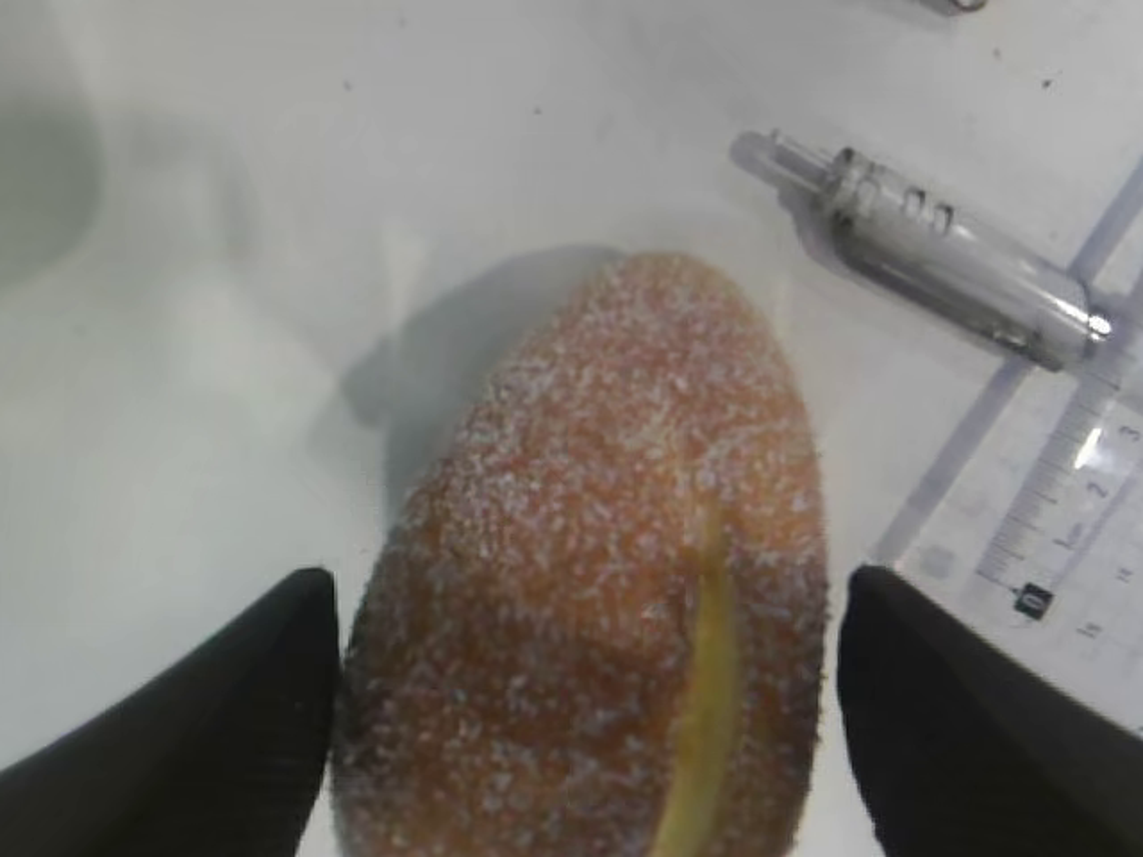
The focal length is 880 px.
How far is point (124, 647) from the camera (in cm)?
16.8
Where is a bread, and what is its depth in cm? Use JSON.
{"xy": [599, 574], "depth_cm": 9.7}
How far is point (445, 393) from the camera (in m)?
0.15
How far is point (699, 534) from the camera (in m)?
0.10
